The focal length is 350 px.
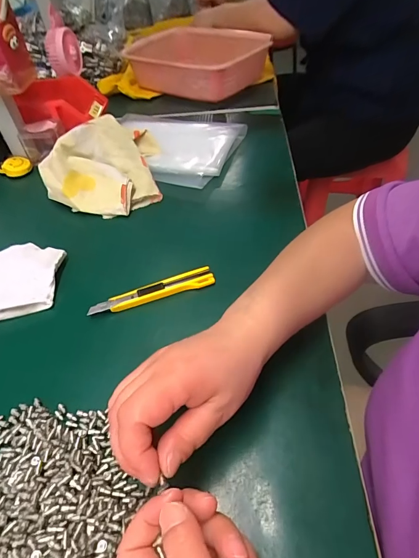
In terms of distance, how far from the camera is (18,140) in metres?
0.58

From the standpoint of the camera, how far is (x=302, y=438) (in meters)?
0.27

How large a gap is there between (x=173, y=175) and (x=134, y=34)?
857mm

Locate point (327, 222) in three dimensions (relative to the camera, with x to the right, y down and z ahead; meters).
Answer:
(0.123, -0.060, 0.368)

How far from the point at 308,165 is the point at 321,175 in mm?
77

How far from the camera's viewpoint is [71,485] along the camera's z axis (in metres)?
0.25

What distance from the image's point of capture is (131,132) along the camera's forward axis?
56.4 centimetres

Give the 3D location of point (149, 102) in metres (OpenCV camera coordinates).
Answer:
(-0.131, -0.384, 0.766)

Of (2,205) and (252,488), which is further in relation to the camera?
(2,205)

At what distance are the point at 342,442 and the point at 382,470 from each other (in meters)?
0.04

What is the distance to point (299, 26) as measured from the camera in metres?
0.81

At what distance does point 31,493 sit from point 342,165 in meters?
1.08

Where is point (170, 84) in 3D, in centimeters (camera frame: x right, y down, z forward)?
(-8.1, -40.9, 73.8)

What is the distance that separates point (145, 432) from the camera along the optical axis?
20.3 centimetres

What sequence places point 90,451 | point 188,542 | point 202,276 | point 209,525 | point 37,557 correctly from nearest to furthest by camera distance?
point 188,542 < point 209,525 < point 37,557 < point 90,451 < point 202,276

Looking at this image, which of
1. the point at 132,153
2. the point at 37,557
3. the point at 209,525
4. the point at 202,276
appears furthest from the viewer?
the point at 132,153

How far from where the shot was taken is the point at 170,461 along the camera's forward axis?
210mm

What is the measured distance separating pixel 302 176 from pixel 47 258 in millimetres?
840

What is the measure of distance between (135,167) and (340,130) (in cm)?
69.4

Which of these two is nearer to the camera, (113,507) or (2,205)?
(113,507)

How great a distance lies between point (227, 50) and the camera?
822 mm

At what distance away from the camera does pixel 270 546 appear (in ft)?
0.75

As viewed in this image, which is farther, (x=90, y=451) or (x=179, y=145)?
(x=179, y=145)
